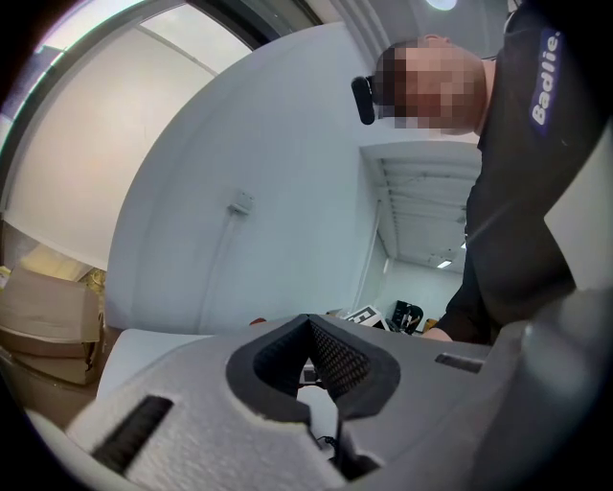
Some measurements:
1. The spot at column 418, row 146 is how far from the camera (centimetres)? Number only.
97.6
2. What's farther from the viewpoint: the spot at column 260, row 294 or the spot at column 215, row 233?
spot at column 260, row 294
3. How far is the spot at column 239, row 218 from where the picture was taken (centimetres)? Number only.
54.8
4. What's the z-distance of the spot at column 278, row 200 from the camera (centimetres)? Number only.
69.1
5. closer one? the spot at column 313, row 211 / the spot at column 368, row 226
spot at column 313, row 211
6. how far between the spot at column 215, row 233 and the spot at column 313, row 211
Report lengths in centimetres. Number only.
61.5
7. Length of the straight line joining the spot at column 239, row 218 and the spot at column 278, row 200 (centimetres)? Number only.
22.1
